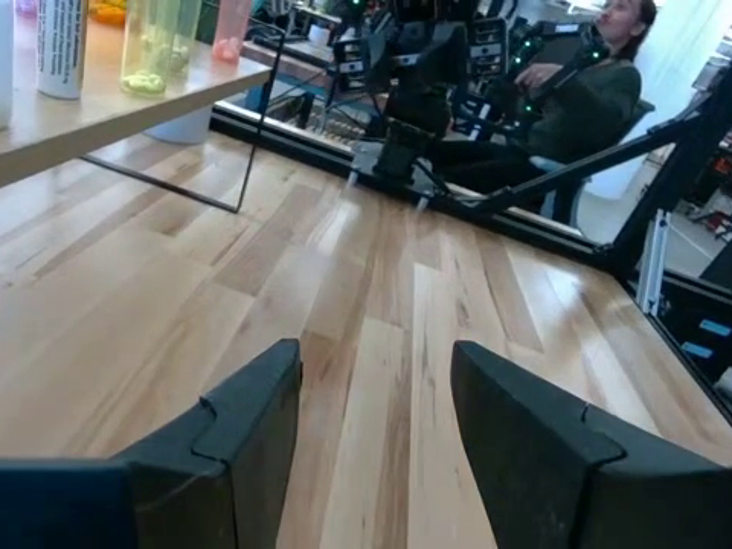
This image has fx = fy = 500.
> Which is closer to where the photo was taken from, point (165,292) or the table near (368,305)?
point (165,292)
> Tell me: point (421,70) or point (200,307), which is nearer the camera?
point (200,307)
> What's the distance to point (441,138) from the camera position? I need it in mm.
around 710mm
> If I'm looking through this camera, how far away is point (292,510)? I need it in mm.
around 244mm
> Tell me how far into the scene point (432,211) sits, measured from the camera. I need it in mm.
around 738mm
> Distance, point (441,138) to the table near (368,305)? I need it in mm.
around 363mm
